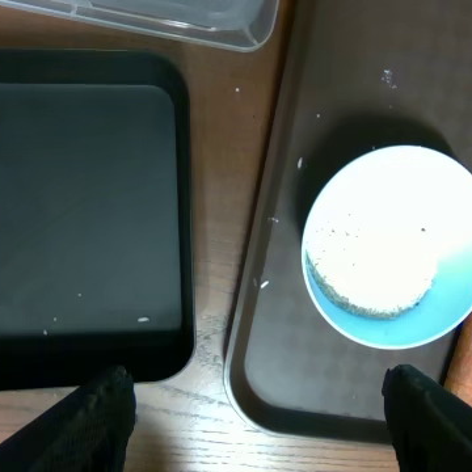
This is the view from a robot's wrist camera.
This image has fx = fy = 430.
approach-axis distance from fingertips to the black tray near (12,262)	6.4 inches
the bowl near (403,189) camera range	11.0 inches
the bowl L-R distance from jaws	3.8 inches to the right
the black tray near (12,262) side relative to gripper (left/right)	left
